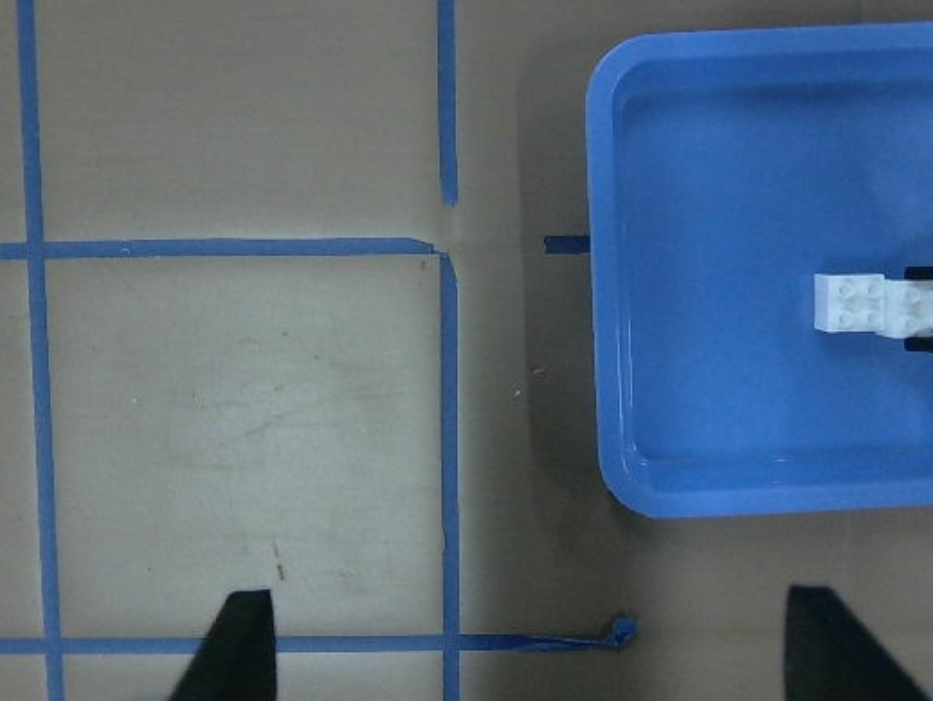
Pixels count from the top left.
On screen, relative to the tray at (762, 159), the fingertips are lower.
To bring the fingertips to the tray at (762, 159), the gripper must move 0.15 m to the right, 0.10 m up and 0.34 m forward.
